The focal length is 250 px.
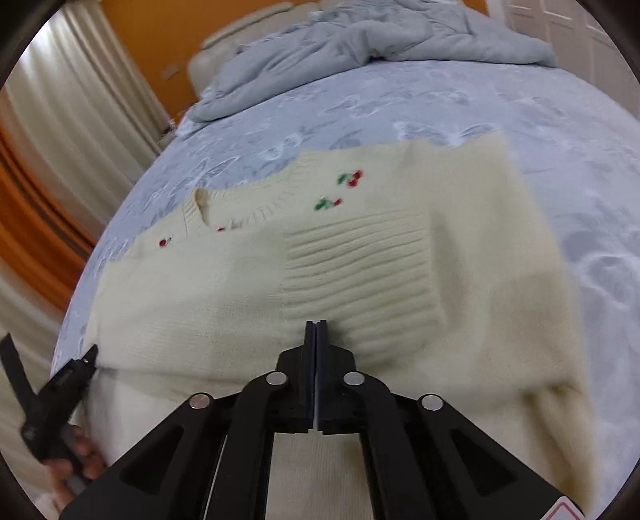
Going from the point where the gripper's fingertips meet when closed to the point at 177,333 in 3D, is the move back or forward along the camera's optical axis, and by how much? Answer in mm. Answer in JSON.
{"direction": "forward", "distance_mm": 25}

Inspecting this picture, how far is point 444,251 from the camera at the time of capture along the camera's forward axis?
0.126 meters

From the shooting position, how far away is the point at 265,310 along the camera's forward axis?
14.5 cm

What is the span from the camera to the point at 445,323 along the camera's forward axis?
0.108m

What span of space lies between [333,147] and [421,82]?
30.1 cm

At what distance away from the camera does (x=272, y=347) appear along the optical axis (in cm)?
13.3

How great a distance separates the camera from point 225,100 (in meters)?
0.633

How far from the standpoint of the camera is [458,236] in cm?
12.8

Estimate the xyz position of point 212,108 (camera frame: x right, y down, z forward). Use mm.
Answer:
(-368, -542, 650)

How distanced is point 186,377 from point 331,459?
0.359 feet

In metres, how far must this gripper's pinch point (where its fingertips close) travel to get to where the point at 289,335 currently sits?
0.019

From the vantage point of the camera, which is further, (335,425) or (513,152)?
(513,152)

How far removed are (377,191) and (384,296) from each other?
9.7 cm

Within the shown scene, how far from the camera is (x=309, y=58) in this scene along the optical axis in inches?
22.65

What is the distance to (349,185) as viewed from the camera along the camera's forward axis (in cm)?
20.6

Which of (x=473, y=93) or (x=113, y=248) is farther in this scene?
(x=113, y=248)

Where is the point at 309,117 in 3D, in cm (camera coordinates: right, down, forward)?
(-2.1, -26.5, 37.6)

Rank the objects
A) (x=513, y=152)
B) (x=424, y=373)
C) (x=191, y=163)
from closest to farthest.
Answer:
(x=424, y=373)
(x=513, y=152)
(x=191, y=163)

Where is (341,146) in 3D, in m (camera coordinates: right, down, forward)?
(0.023, -0.146, 0.270)

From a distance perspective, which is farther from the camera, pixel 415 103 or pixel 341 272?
pixel 415 103

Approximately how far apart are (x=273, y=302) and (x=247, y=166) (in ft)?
0.865

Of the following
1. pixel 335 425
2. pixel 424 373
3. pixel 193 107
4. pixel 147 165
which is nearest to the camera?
pixel 335 425

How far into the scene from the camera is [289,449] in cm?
10.5

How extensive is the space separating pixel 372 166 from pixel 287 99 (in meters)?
0.499

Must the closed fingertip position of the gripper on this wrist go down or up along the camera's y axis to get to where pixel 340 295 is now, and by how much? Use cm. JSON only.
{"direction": "up", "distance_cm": 2.2}

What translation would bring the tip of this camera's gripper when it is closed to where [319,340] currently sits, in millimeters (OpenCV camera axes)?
(-2, -6, -27)

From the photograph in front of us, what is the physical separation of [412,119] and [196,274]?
306mm
